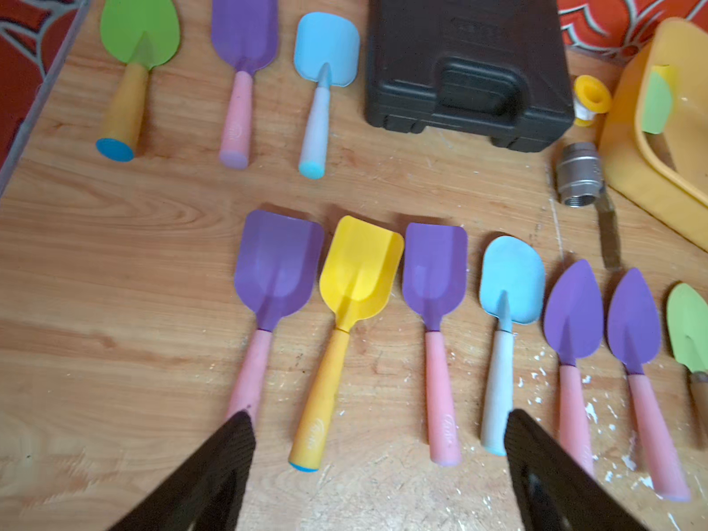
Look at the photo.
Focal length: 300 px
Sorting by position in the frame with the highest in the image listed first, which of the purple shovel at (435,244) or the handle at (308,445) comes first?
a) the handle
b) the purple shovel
b)
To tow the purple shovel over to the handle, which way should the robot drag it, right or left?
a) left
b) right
a)
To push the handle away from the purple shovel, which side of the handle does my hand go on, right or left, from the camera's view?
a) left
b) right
b)
